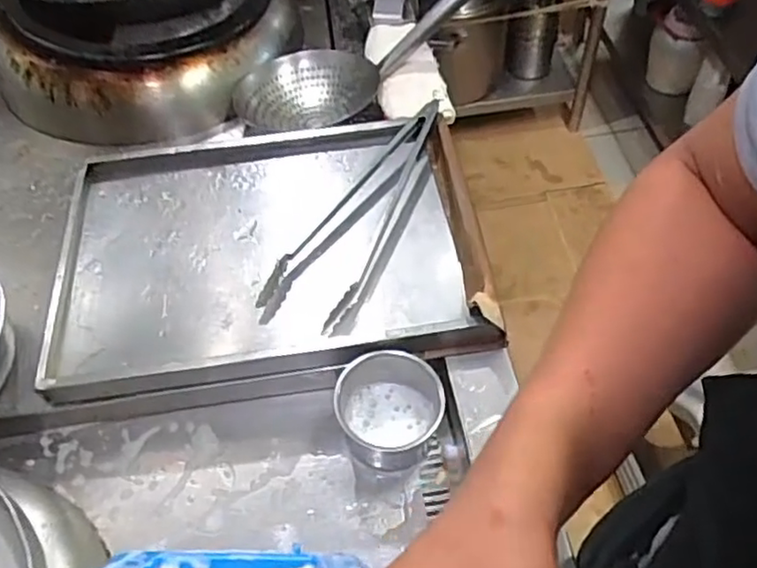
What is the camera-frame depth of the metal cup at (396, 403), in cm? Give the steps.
Opposite edges: (389, 349), (389, 471)
Physical size parallel to the image plane ≈ 14.1 cm
Size in pixels = 471 - 349 = 122 px
Focal length ≈ 640 px
Depth = focal length * physical size / size in pixels = 640 * 14.1 / 122 = 74.0 cm
